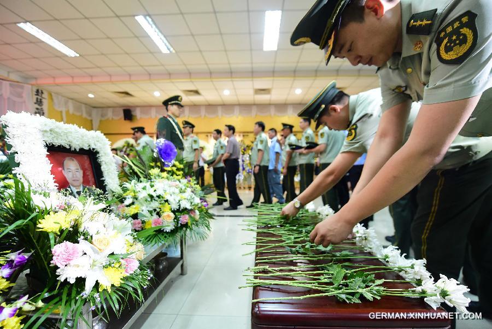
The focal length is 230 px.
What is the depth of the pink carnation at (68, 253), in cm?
60.1
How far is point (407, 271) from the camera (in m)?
0.623
